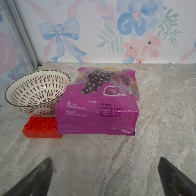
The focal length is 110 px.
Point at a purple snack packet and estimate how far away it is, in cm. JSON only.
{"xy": [97, 104], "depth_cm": 16.8}
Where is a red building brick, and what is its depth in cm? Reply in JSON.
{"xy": [42, 126], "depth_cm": 19.4}
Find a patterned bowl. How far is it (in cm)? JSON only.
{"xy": [36, 91], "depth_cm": 25.1}
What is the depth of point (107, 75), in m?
0.209
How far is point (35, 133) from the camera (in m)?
0.192
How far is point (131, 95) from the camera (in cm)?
18.9
